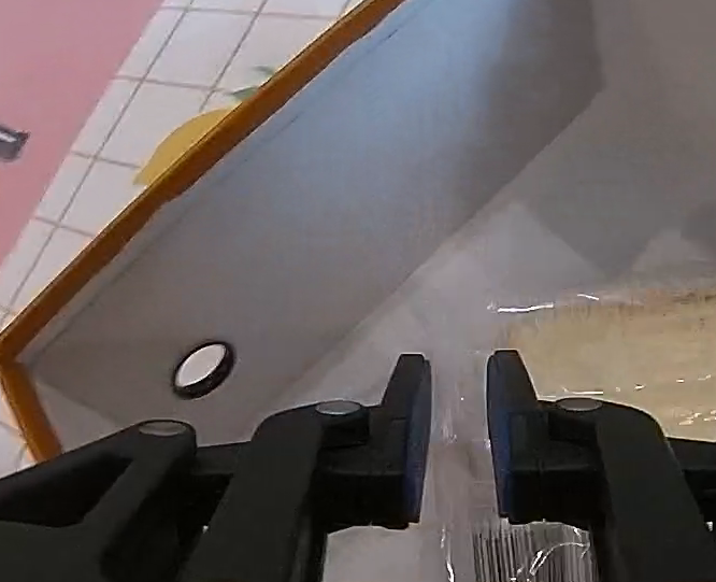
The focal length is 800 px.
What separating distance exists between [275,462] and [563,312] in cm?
18.4

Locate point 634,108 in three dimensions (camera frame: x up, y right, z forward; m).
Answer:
(0.067, 0.102, 0.278)

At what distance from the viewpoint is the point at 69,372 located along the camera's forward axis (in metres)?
0.205

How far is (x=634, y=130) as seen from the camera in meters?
0.276

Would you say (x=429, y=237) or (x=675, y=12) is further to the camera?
(x=429, y=237)

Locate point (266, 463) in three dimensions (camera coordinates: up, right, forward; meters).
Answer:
(-0.020, -0.011, 0.091)

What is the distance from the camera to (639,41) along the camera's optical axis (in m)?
0.244

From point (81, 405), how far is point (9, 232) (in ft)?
0.655

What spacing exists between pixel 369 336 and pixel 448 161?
6.7 cm

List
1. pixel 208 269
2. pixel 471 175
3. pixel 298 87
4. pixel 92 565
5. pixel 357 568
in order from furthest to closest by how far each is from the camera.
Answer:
pixel 471 175 → pixel 357 568 → pixel 208 269 → pixel 298 87 → pixel 92 565

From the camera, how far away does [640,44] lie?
0.805 ft

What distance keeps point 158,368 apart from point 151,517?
152 millimetres

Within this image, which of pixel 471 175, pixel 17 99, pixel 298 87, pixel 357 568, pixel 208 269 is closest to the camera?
pixel 298 87

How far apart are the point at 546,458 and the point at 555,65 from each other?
0.628ft

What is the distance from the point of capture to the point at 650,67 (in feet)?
0.820

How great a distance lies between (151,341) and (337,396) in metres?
0.076

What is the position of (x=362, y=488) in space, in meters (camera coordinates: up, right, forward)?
(-0.025, 0.000, 0.097)

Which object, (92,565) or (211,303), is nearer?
(92,565)

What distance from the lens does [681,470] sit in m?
0.084

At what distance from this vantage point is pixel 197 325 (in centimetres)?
23.0

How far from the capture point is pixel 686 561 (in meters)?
0.067

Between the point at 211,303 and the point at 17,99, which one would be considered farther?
the point at 17,99

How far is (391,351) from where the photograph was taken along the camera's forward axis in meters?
0.275
